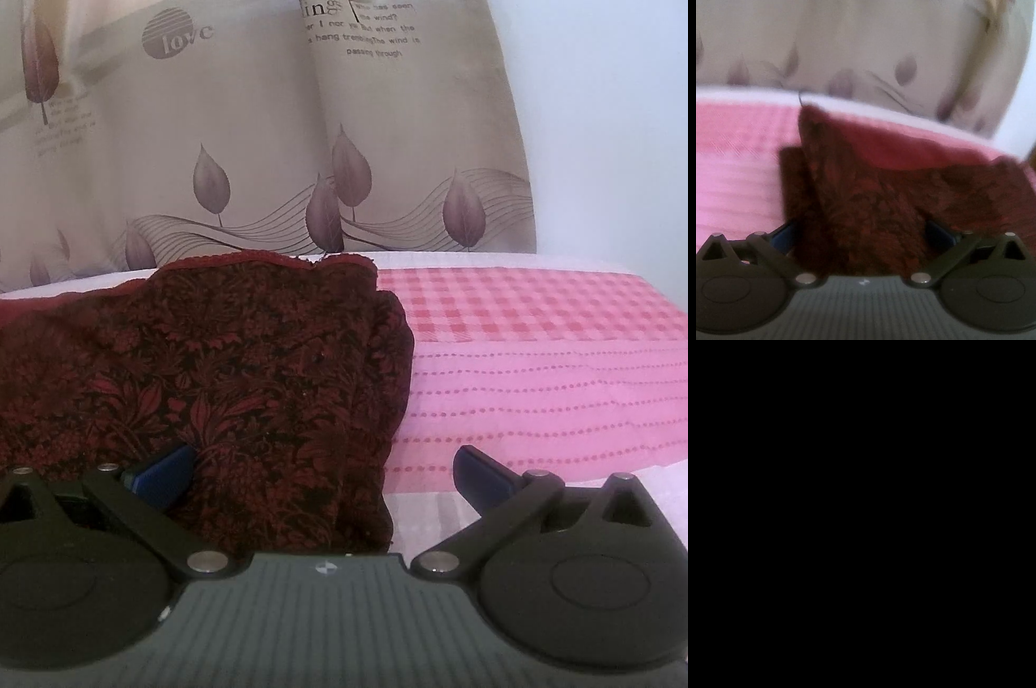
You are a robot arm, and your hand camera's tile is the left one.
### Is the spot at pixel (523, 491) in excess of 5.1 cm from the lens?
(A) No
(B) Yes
B

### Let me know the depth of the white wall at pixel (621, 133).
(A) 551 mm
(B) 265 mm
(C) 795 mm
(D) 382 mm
D

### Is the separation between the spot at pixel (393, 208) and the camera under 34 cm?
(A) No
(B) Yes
A

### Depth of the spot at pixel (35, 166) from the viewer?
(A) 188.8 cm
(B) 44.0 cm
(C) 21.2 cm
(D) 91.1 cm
B

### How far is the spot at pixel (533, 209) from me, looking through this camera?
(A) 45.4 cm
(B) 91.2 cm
A

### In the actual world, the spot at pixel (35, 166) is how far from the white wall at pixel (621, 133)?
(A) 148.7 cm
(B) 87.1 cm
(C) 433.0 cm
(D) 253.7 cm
B

